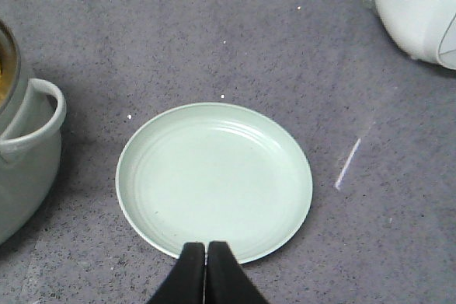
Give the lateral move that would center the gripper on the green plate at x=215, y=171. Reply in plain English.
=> Roughly 0.011 m to the right for the green plate at x=215, y=171.
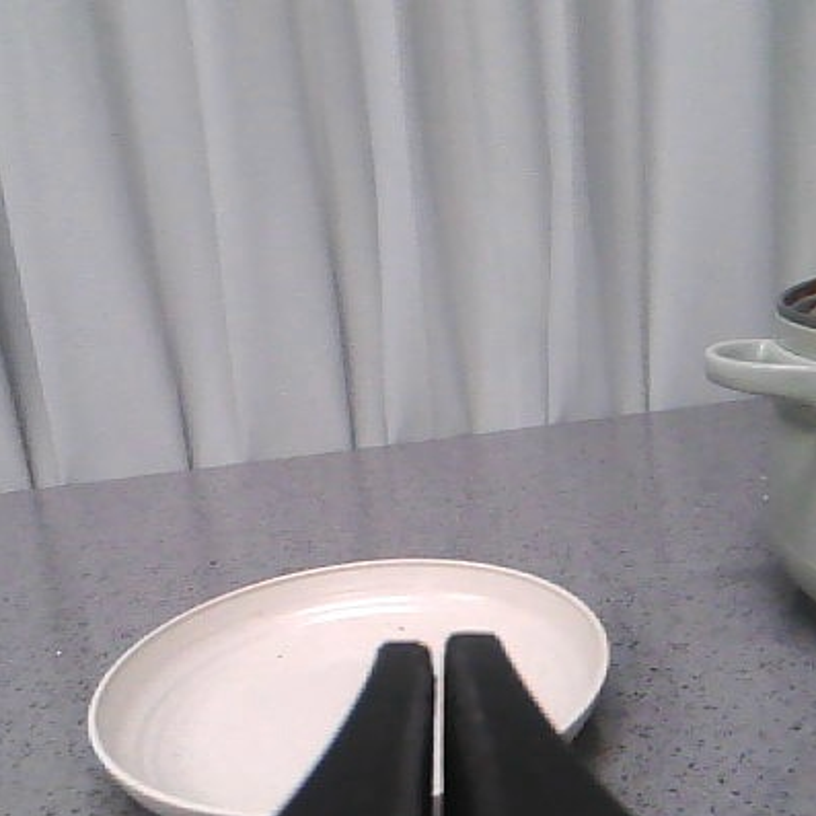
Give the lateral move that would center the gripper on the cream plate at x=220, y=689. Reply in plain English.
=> Roughly 0.081 m to the left for the cream plate at x=220, y=689.
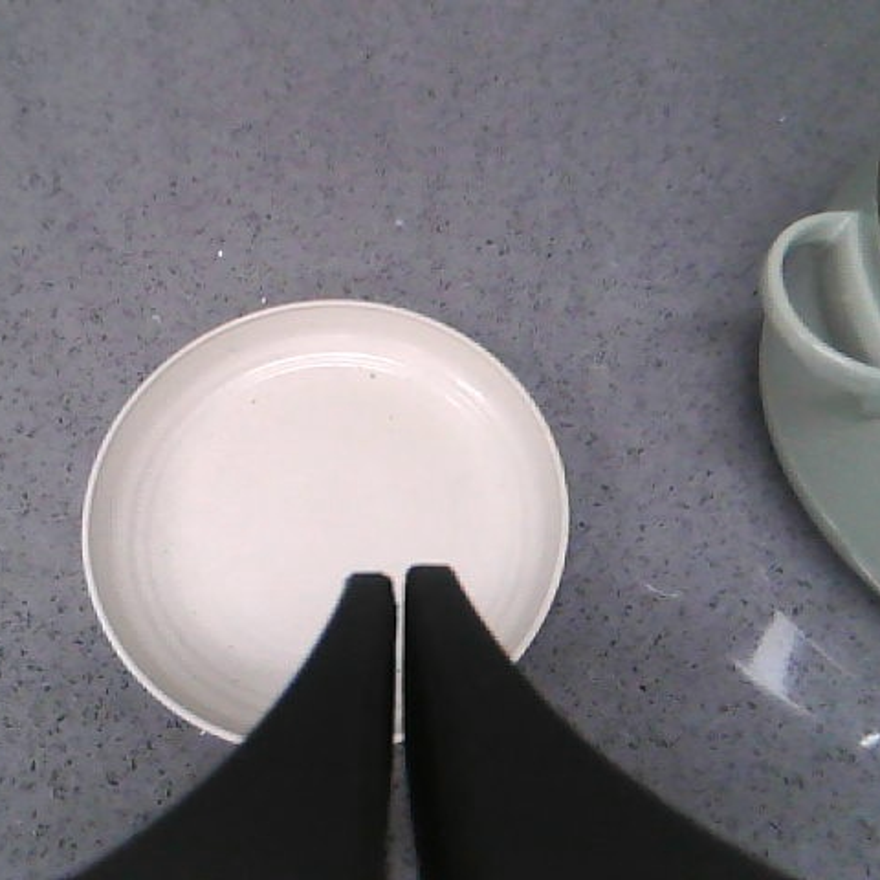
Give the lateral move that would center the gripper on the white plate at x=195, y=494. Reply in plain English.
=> Roughly 0.079 m to the left for the white plate at x=195, y=494.
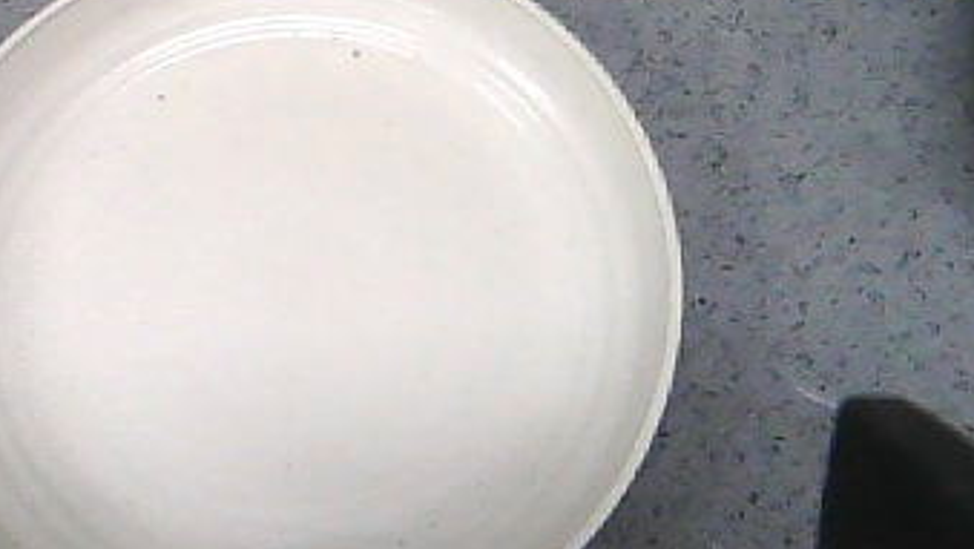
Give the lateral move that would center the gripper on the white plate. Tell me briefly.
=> Roughly 0.017 m to the left for the white plate.
